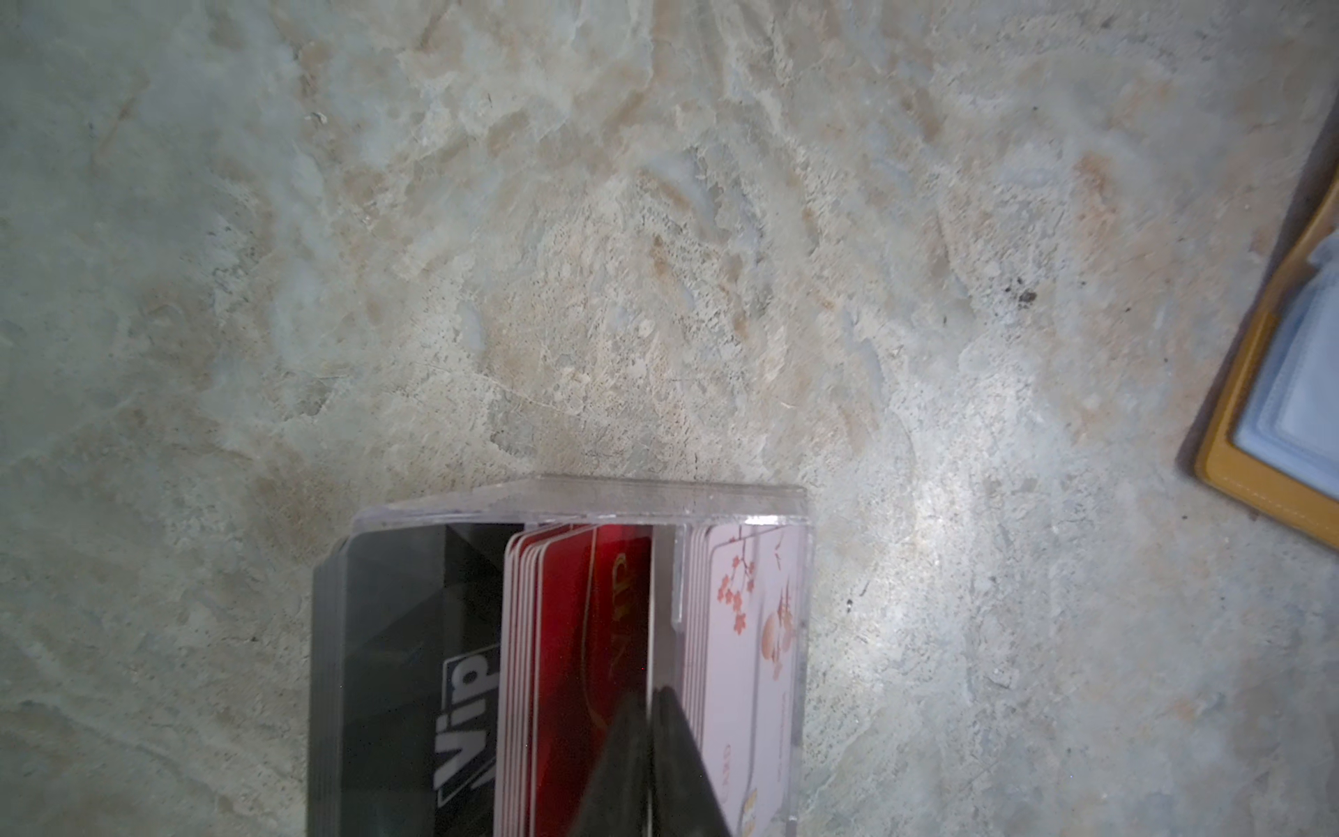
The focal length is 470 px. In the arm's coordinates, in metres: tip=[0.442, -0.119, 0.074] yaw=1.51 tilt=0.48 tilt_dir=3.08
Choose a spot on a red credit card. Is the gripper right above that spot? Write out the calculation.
Red credit card: at (593, 570)
Where the gripper would land: (639, 676)
Offset right in the picture ≈ -0.010 m
Offset up in the picture ≈ 0.026 m
Picture right, in the arm's axes = (cos(yaw), sin(yaw)) = (cos(1.51), sin(1.51)) = (0.061, 0.998)
Picture up, in the arm's axes = (-sin(yaw), cos(yaw)) = (-0.998, 0.061)
Move = offset right × picture right + offset up × picture up = -0.010 × (0.061, 0.998) + 0.026 × (-0.998, 0.061) = (-0.027, -0.008) m
New position = tip + move = (0.442, -0.119) + (-0.027, -0.008) = (0.415, -0.127) m
Distance to move = √((-0.027)² + (-0.008)²) = 0.028 m
Lined up (within 0.02 m)? 0.028 ≥ 0.02, so no
